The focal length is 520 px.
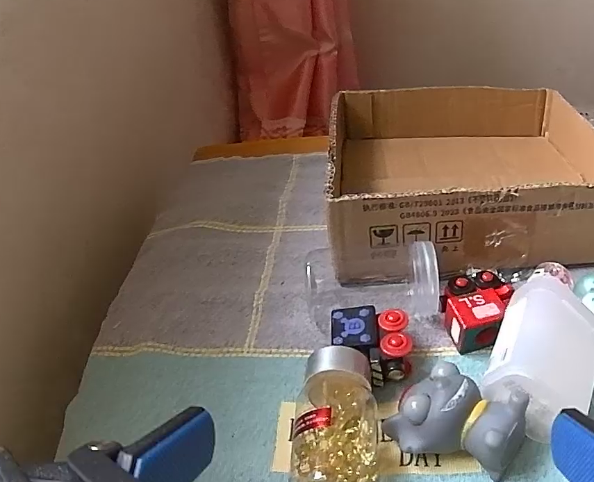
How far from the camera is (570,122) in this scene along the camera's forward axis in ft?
1.560

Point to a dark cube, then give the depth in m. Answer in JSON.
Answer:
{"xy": [353, 326], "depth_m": 0.324}

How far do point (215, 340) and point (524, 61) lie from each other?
1.148 m

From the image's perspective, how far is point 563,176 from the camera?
471 millimetres

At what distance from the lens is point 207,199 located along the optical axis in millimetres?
528

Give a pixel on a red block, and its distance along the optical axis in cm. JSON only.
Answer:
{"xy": [477, 310], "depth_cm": 31.9}

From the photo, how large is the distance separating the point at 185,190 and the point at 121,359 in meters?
0.238

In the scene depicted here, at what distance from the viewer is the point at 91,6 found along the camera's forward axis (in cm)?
48.1

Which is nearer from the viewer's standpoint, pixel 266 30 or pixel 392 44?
pixel 266 30

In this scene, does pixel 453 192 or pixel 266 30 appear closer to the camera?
pixel 453 192

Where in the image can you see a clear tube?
(376, 283)

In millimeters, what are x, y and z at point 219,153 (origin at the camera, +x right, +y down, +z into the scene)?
(-97, -107, 625)

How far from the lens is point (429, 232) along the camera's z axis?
0.364 metres

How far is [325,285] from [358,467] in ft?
0.586

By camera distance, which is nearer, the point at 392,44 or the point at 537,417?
the point at 537,417

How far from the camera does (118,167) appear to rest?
567 millimetres

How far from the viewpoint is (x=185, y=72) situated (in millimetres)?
778

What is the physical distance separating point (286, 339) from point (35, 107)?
29.7cm

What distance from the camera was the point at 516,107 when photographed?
54.2 centimetres

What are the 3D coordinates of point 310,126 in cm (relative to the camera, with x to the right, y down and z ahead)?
(2.2, -22.4, 100.0)

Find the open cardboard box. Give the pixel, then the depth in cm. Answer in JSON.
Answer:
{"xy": [484, 227], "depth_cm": 35.9}
